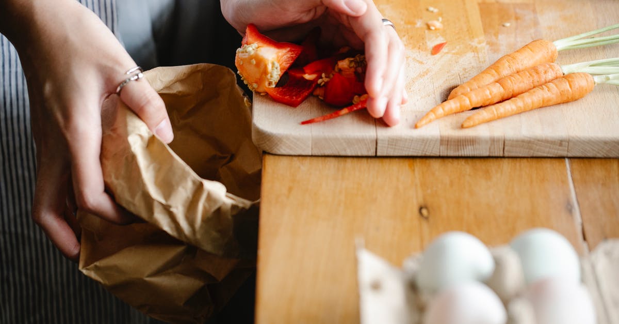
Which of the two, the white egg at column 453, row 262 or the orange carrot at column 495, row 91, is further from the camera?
the orange carrot
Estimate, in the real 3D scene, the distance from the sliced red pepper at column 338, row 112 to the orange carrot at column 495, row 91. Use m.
0.138 metres
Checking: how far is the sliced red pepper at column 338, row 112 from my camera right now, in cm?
69.5 centimetres
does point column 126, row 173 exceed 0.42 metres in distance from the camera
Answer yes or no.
yes
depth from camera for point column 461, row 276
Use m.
0.509 metres
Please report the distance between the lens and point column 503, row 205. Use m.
0.652 metres
